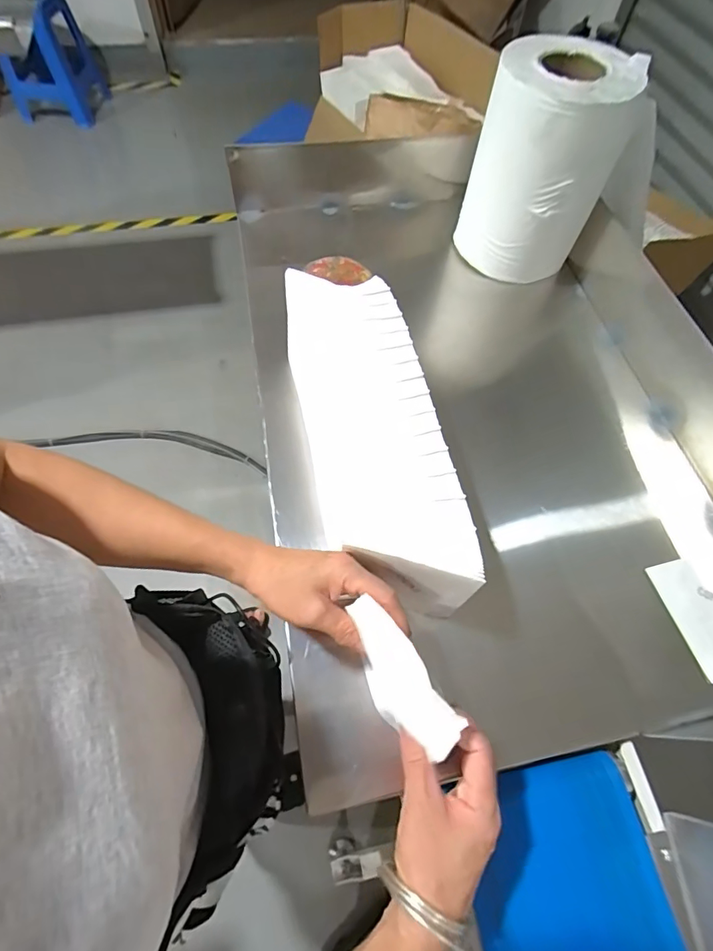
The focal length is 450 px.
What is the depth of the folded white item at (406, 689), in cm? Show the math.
Edges: (346, 609), (450, 755)
True size ≈ 12.7 cm
Size in pixels = sqrt((450 - 346)^2 + (755 - 609)^2) = 179 px
Distance = focal length * true size / size in pixels = 450 * 12.7 / 179 = 31.9 cm
